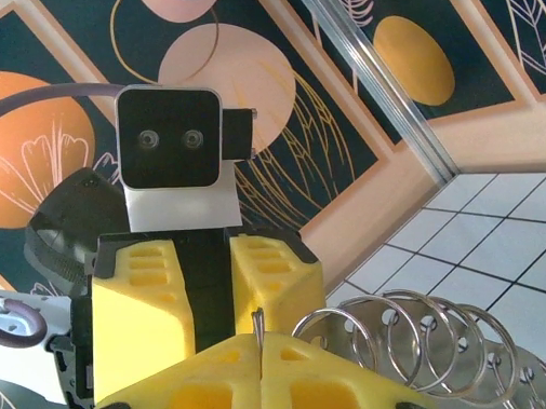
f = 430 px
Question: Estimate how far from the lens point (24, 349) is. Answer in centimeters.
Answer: 27.1 centimeters.

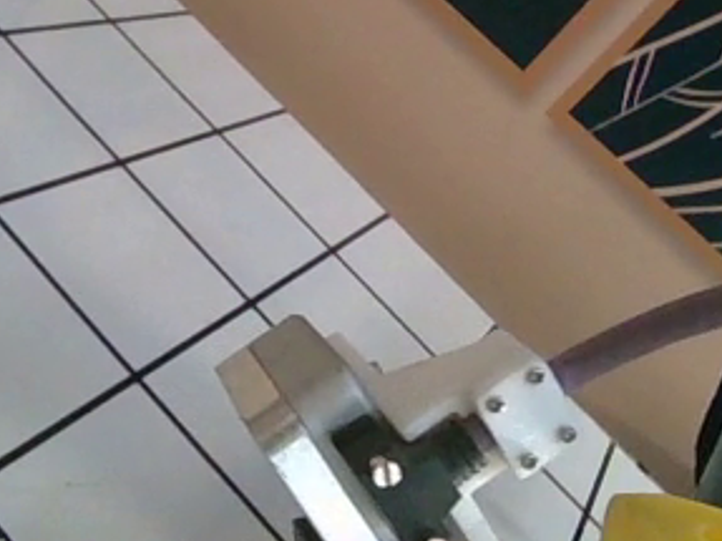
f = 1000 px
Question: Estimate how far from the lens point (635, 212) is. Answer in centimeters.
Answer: 70.0 centimeters.

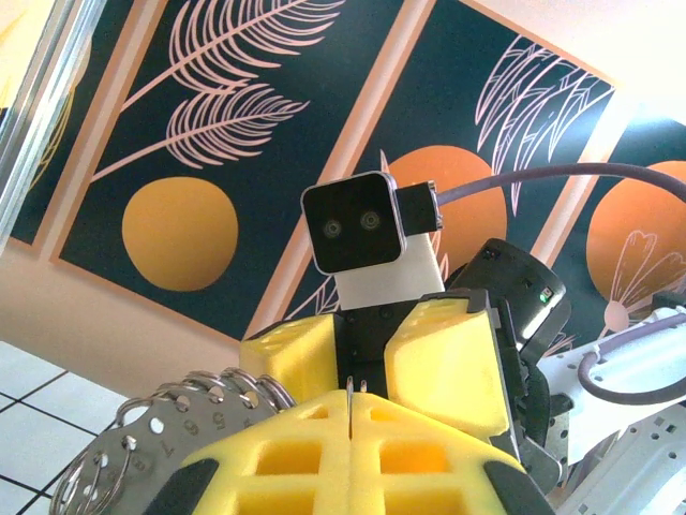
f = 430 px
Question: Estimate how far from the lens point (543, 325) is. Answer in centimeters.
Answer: 25.4 centimeters.

